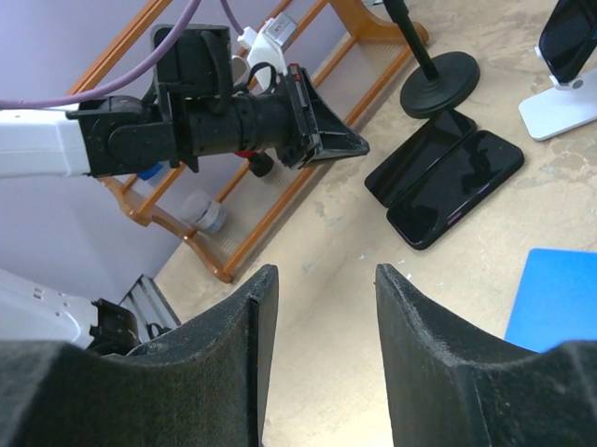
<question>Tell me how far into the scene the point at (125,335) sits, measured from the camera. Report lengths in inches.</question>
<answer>19</answer>
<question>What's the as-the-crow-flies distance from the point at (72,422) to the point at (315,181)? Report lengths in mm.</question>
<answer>585</answer>
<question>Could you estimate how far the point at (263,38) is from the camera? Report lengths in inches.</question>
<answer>16</answer>
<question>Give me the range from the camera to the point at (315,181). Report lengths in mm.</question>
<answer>616</answer>
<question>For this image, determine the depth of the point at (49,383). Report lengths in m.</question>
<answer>0.03</answer>
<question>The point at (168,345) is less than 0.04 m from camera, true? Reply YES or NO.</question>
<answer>NO</answer>
